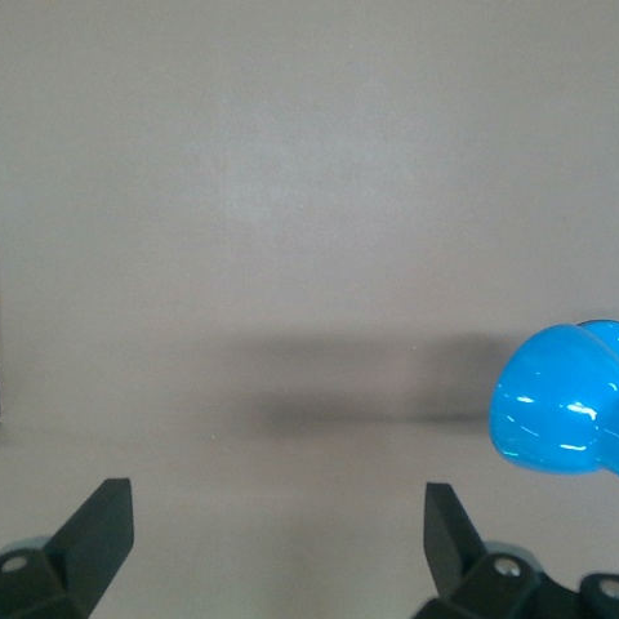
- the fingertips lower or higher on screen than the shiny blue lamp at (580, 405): lower
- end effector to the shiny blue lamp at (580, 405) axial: 6.6 in
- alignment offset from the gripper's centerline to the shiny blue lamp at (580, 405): 7.5 in right; 0.9 in down
